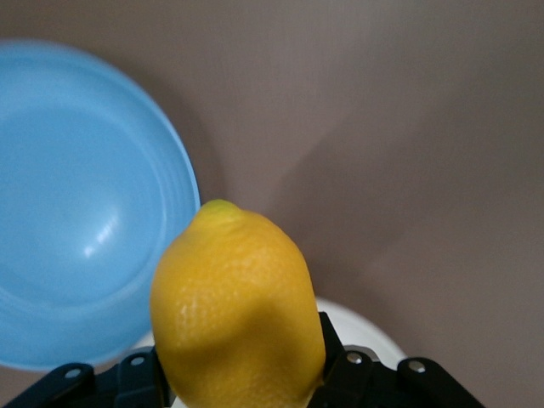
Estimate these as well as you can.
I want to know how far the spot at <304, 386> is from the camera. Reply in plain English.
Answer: The camera is separated from the spot at <304, 386> by 108 mm.
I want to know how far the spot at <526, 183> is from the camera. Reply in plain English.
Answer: The camera is separated from the spot at <526, 183> by 227 mm.
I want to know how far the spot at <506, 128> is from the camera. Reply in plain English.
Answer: The camera is separated from the spot at <506, 128> by 222 mm.
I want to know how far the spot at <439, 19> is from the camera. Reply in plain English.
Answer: The camera is separated from the spot at <439, 19> by 213 mm.
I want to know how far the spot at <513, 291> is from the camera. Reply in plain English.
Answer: The camera is separated from the spot at <513, 291> by 237 mm.
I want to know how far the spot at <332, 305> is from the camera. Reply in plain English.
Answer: The camera is separated from the spot at <332, 305> by 233 mm.
